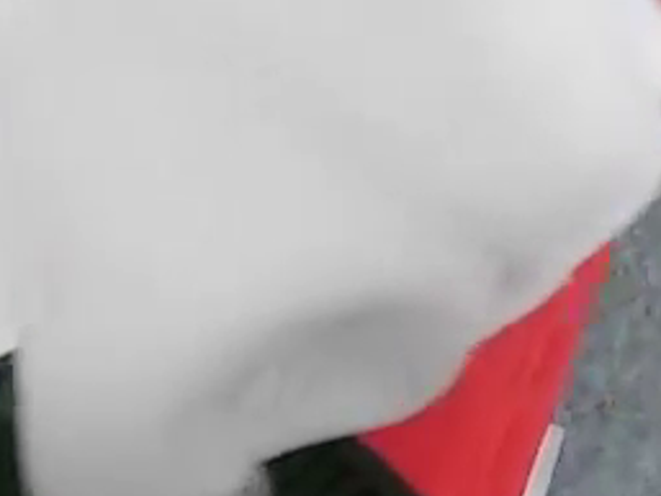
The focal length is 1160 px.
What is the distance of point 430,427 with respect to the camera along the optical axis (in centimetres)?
18.1

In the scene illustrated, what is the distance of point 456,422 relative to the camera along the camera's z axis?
182 millimetres

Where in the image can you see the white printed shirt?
(106, 70)

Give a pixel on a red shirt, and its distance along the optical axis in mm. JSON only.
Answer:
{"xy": [505, 379], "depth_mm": 183}

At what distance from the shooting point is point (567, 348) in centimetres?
18.7

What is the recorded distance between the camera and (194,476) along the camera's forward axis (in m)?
0.118

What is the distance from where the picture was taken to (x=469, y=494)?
0.183m
